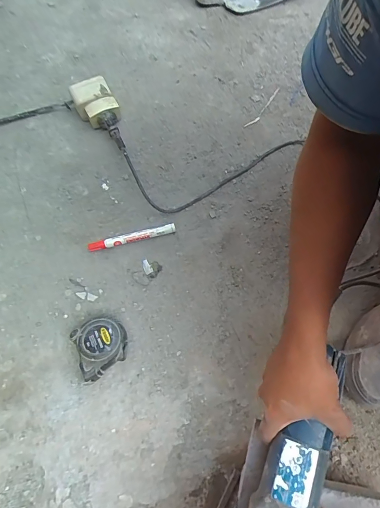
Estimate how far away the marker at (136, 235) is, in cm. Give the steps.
Edge pixels: (87, 248), (175, 227)
True size parallel to the image plane: about 15.6 cm
Apparent size = sqrt((175 - 87)^2 + (248 - 227)^2) = 90 px
Focal length: about 340 px
Depth = focal length * true size / apparent size = 340 * 15.6 / 90 = 58.9 cm
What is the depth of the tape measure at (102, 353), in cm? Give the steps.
Edge pixels: (82, 323), (100, 378)
True size parallel to the image plane: about 8.4 cm
Apparent size = sqrt((100 - 82)^2 + (378 - 323)^2) = 58 px
Depth = focal length * true size / apparent size = 340 * 8.4 / 58 = 49.2 cm
